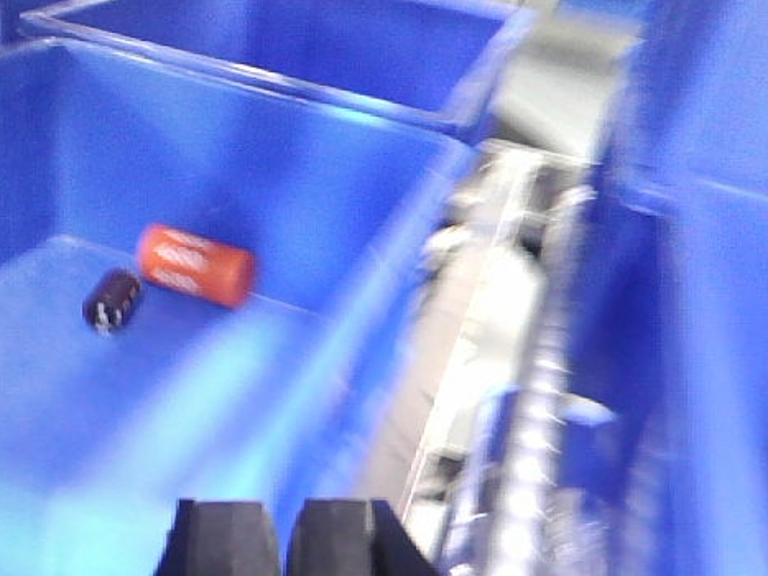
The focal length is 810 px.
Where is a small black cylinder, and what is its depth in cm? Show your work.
Location: (114, 297)
Opposite edges: (95, 288), (130, 313)
Apparent size = √((130 − 95)² + (313 − 288)²) = 43 px
True size ≈ 3.0 cm
Depth = focal length × true size ÷ apparent size = 810 × 3.0 ÷ 43 = 56.5 cm
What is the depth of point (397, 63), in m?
0.934
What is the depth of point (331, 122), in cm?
55.4
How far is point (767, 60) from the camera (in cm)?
46.8
